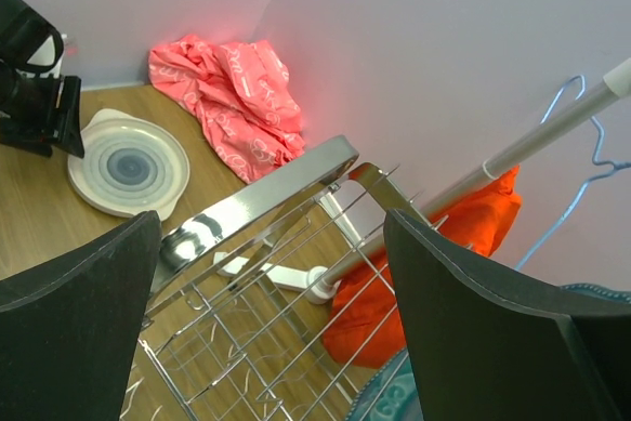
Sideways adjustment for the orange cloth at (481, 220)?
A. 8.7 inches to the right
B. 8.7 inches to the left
A.

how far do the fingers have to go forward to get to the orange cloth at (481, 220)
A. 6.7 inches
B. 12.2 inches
A.

